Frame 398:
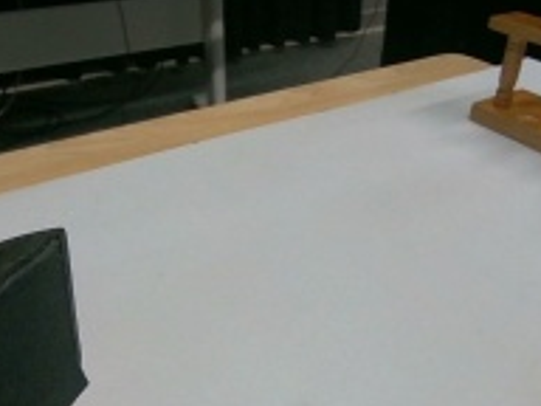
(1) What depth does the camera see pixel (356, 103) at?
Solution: 59 centimetres
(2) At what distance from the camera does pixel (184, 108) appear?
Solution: 206 centimetres
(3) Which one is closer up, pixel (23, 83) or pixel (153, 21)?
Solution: Pixel (153, 21)
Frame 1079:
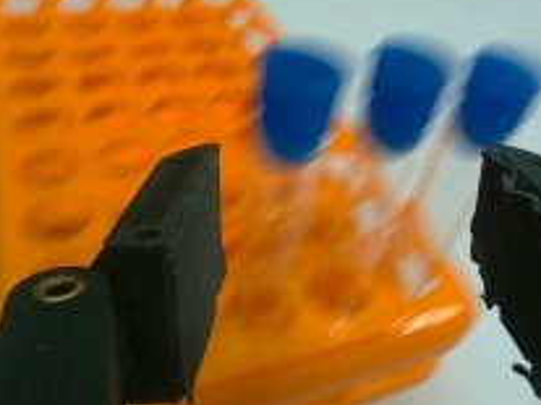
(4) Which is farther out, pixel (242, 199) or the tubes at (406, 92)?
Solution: Pixel (242, 199)
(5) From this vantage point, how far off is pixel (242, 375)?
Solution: 14 centimetres
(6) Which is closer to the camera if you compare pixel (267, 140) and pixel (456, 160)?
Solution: Pixel (267, 140)
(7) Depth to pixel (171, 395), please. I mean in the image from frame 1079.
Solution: 8 centimetres
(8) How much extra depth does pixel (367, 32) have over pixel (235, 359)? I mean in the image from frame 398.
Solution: 258 centimetres
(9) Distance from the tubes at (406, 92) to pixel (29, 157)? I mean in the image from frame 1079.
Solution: 13 centimetres
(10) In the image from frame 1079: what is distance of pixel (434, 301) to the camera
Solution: 16 centimetres
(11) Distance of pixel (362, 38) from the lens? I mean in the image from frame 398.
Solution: 279 centimetres
